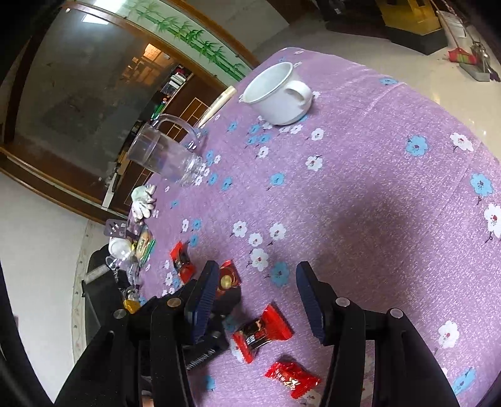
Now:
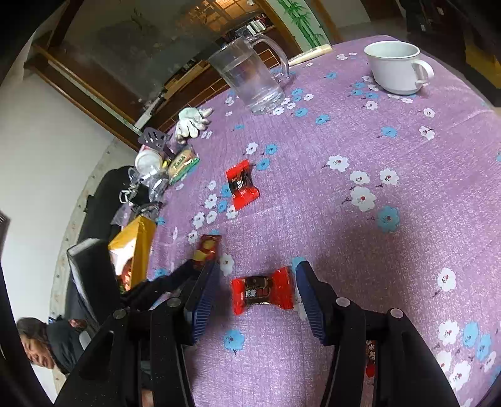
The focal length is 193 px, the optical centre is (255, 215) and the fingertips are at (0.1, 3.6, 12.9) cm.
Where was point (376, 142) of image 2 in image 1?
[266, 196]
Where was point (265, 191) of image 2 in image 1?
[198, 266]
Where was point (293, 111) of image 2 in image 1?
[208, 179]
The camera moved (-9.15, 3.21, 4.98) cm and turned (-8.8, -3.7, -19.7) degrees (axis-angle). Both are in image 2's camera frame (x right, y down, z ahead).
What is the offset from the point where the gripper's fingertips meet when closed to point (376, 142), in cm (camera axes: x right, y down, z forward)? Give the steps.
In image 1: (266, 196)
Lens distortion: too large to triangulate
Depth ≈ 16.9 cm
Right of the camera ≈ 13.2 cm
Down from the camera ≈ -7.9 cm
From the fingertips = (right, down, depth) − fingertips = (13.2, -7.9, 16.9) − (0.1, 3.6, 12.9) = (13.1, -11.5, 4.0) cm
Is that point where the fingertips would close? no
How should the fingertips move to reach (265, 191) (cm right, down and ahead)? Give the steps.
In image 1: (198, 266)
Lens distortion: too large to triangulate
Depth ≈ 23.1 cm
Right of the camera = (x − centre x) × depth ÷ focal length = (265 − 255) × 23.1 ÷ 193 = 1.2 cm
Down from the camera = (y − centre y) × depth ÷ focal length = (191 − 215) × 23.1 ÷ 193 = -2.9 cm
From the fingertips = (right, down, depth) − fingertips = (1.2, -2.9, 23.1) − (0.1, 3.6, 12.9) = (1.1, -6.5, 10.2) cm
Is that point where the fingertips would close? no
